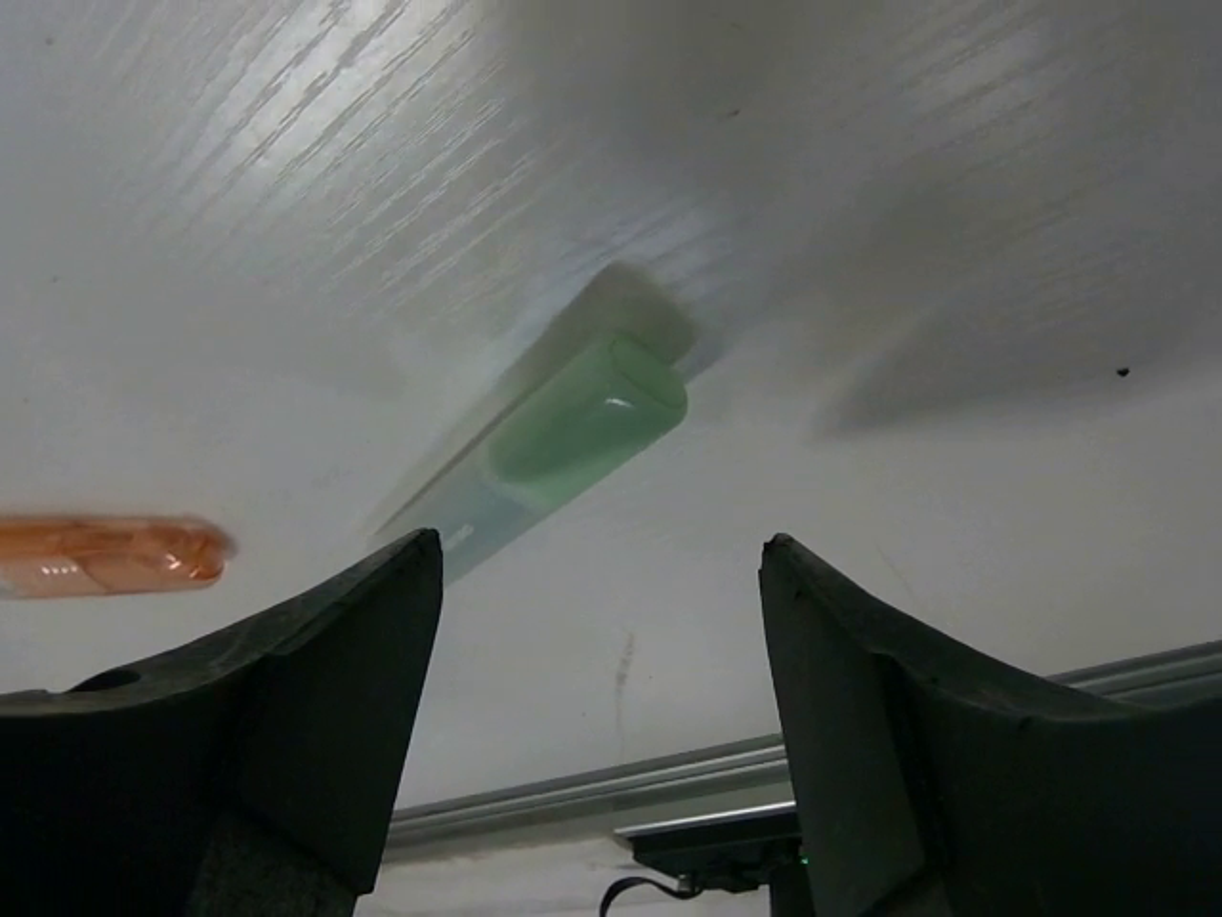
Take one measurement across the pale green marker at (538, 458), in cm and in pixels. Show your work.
Physical span: about 2.3 cm
Edges: (506, 415), (569, 499)
Span in pixels = sqrt((569 - 506)^2 + (499 - 415)^2) = 105 px
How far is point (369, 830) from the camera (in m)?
0.109
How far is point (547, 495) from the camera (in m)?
0.163
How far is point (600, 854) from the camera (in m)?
0.404
